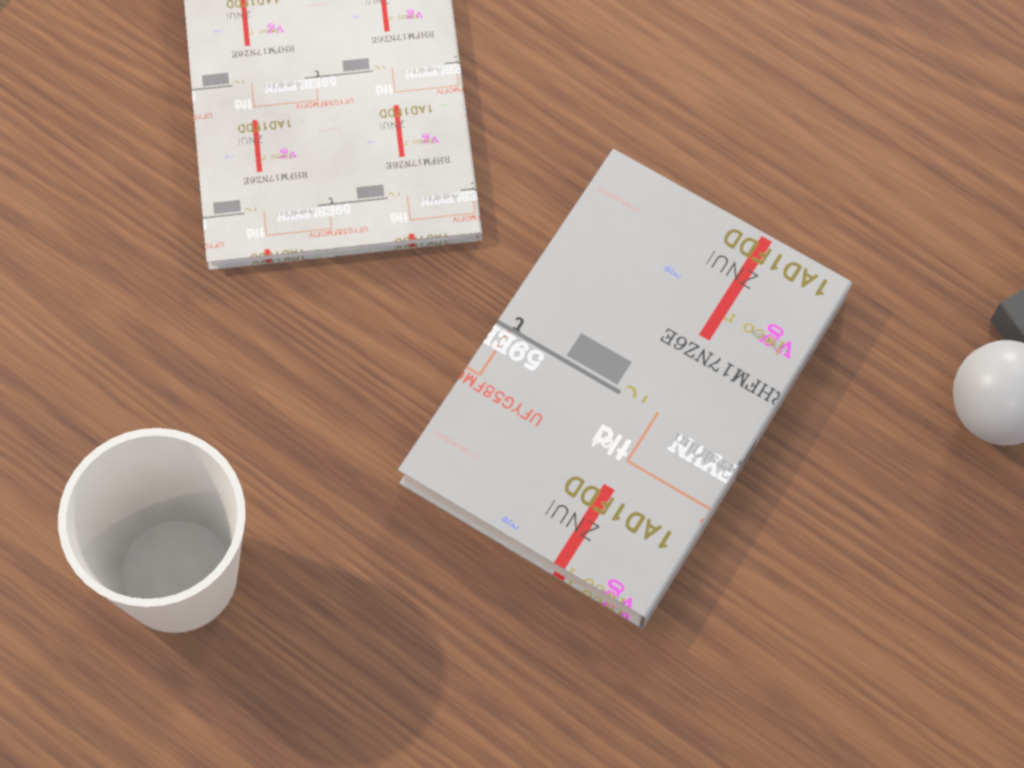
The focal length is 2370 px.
the ball seen at (x=992, y=392) depth: 103.1 cm
the cup seen at (x=156, y=527) depth estimate: 104.5 cm
depth of point (x=230, y=222): 109.1 cm
camera depth of the book seen at (x=625, y=386): 105.4 cm
